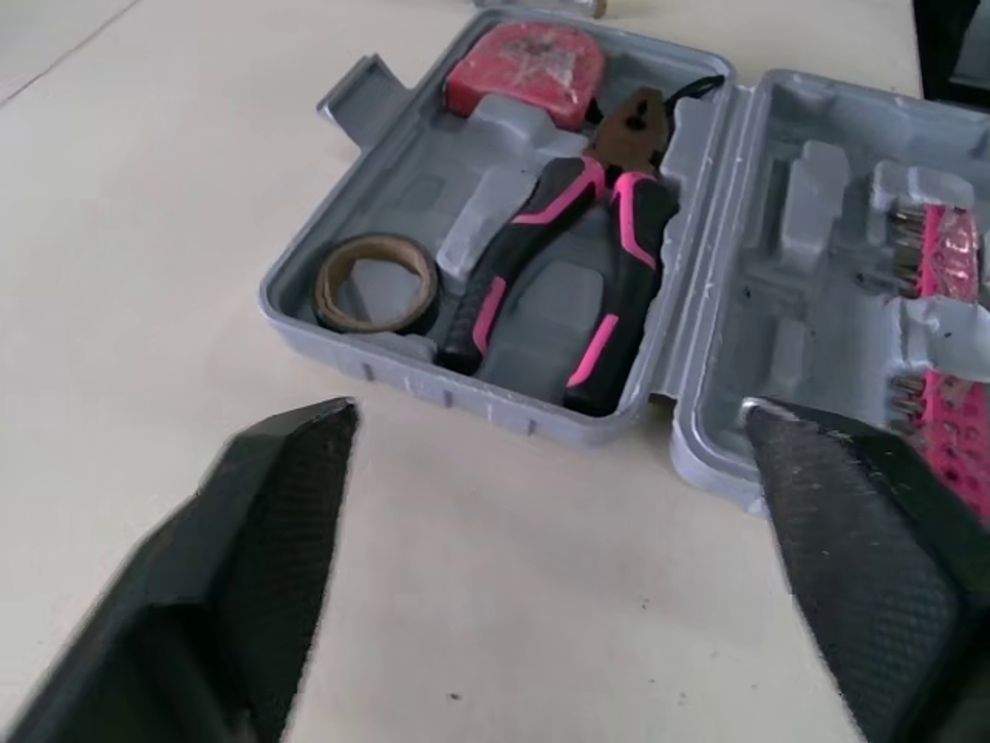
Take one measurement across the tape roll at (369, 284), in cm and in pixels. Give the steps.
Actual size ≈ 3.9 cm
Endpoints: (316, 284), (438, 284)
Size in the image = 438 - 316 = 122 px
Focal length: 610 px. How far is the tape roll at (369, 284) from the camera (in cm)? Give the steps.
Depth = focal length × actual size / size in the image = 610 × 3.9 / 122 = 19.5 cm
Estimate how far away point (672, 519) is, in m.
0.167
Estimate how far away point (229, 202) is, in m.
0.227
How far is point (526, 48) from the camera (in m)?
0.263
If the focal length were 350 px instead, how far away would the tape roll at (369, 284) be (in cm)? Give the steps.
Depth = focal length × actual size / size in the image = 350 × 3.9 / 122 = 11.2 cm
